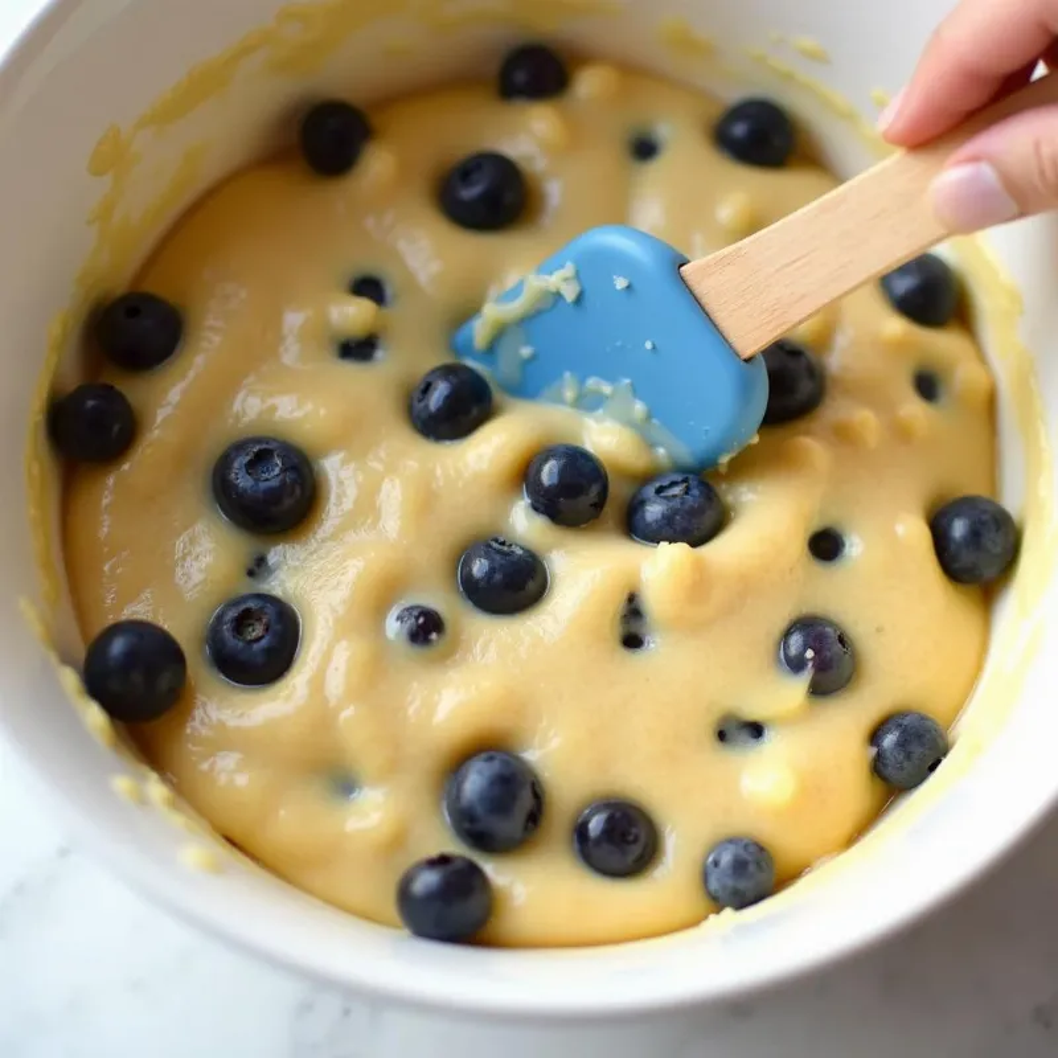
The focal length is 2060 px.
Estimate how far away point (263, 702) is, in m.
0.31
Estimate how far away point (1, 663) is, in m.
0.29
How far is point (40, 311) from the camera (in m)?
0.32
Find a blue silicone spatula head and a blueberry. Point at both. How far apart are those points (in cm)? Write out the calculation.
Blue silicone spatula head: at (622, 348), depth: about 32.6 cm
Blueberry: at (493, 802), depth: about 29.5 cm
Difference across the image: about 7.1 cm
Depth difference = 32.6 - 29.5 = 3.1 cm
Distance = sqrt(difference across the image^2 + depth difference^2) = sqrt(7.1^2 + 3.1^2) = 7.7 cm
